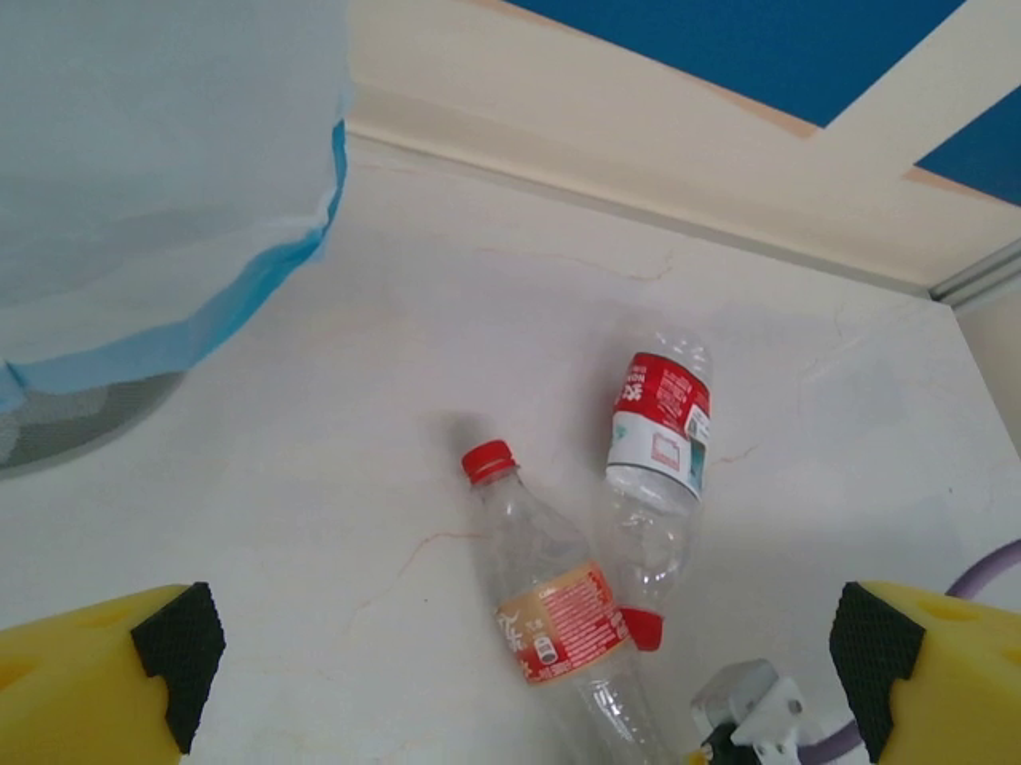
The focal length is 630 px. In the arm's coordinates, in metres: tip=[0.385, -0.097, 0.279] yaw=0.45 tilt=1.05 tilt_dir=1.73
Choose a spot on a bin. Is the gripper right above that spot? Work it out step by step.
Bin: pixel (142, 192)
Going straight down, the gripper lands at: (279, 704)
Error right in the picture ≈ -0.078 m
Error up in the picture ≈ 0.096 m
Picture right, in the arm's axes = (cos(yaw), sin(yaw)) = (cos(0.45), sin(0.45)) = (0.900, 0.435)
Picture up, in the arm's axes = (-sin(yaw), cos(yaw)) = (-0.435, 0.900)
Move = error right × picture right + error up × picture up = -0.078 × (0.900, 0.435) + 0.096 × (-0.435, 0.900) = (-0.112, 0.052) m
Goal = tip + move = (0.385, -0.097) + (-0.112, 0.052) = (0.273, -0.045) m
Distance to move = √((-0.112)² + 0.052²) = 0.123 m
Lined up (within 0.02 m)? 0.123 ≥ 0.02, so no
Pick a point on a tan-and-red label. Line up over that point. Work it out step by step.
Tan-and-red label: pixel (552, 615)
Going straight down, the gripper lands at: (279, 704)
Error right in the picture ≈ 0.120 m
Error up in the picture ≈ 0.041 m
Picture right, in the arm's axes = (cos(yaw), sin(yaw)) = (cos(0.45), sin(0.45)) = (0.900, 0.435)
Picture up, in the arm's axes = (-sin(yaw), cos(yaw)) = (-0.435, 0.900)
Move = error right × picture right + error up × picture up = 0.120 × (0.900, 0.435) + 0.041 × (-0.435, 0.900) = (0.090, 0.089) m
Goal = tip + move = (0.385, -0.097) + (0.090, 0.089) = (0.475, -0.008) m
Distance to move = √(0.090² + 0.089²) = 0.127 m
Lined up before moving (within 0.02 m)? 0.127 ≥ 0.02, so no
